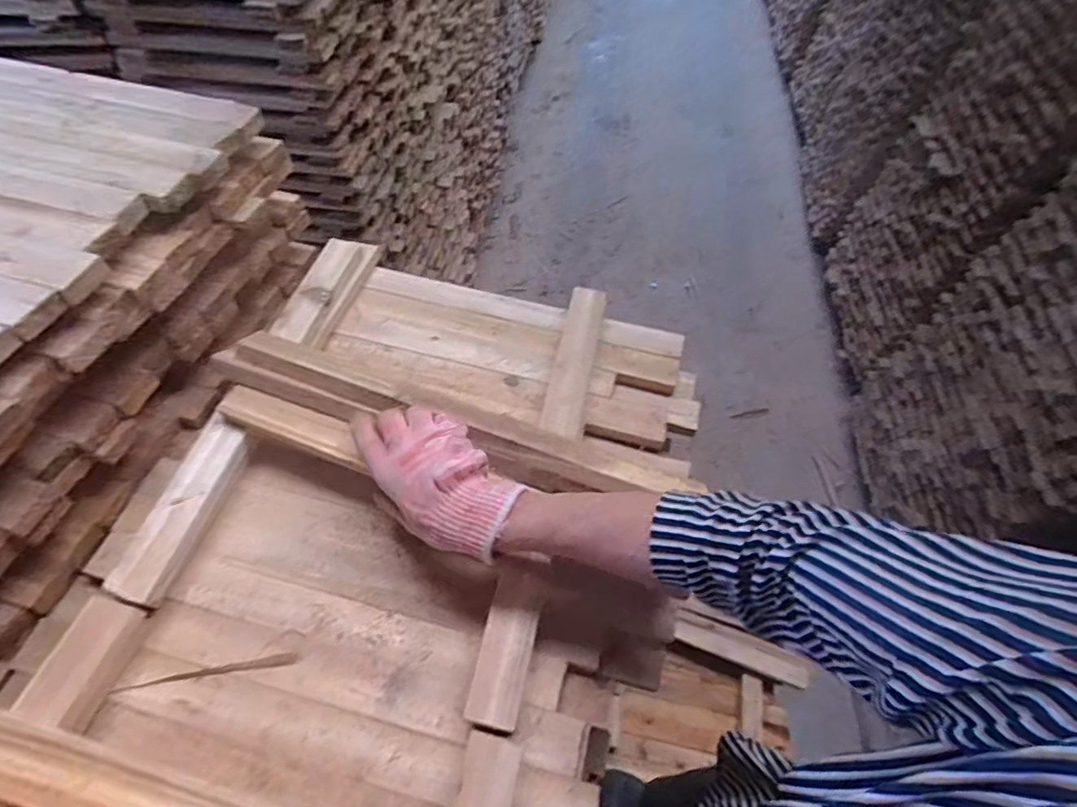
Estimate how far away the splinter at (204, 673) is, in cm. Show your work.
Edges: (113, 689), (299, 657)
Actual span: about 16.1 cm
Span in the image = sqrt((299 - 113)^2 + (689 - 657)^2) = 189 px
Focal length: about 540 px
Depth = focal length * actual span / span in the image = 540 * 16.1 / 189 = 46.0 cm
